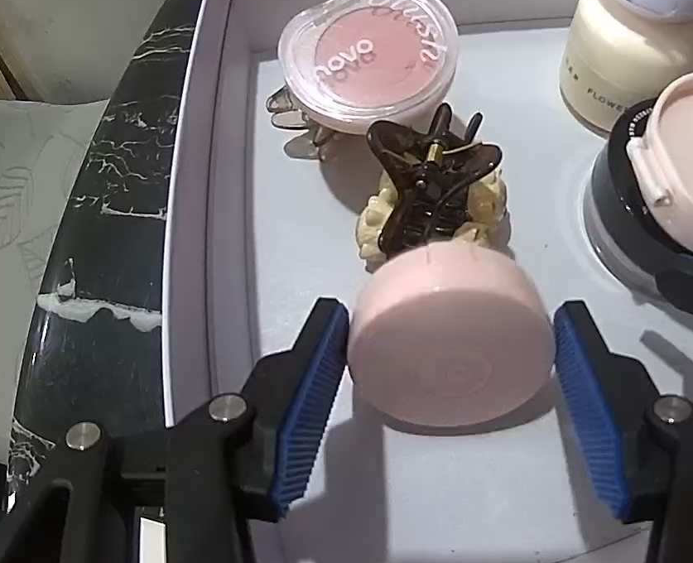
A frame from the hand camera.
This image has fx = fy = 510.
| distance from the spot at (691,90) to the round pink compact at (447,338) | 0.106 metres |
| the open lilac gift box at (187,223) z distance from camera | 0.127 metres |
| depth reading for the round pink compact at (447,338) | 0.109 metres |
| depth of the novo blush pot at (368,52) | 0.140 metres |
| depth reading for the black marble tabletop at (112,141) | 0.209 metres |
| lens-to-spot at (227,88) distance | 0.174 metres |
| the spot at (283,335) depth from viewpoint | 0.161 metres |
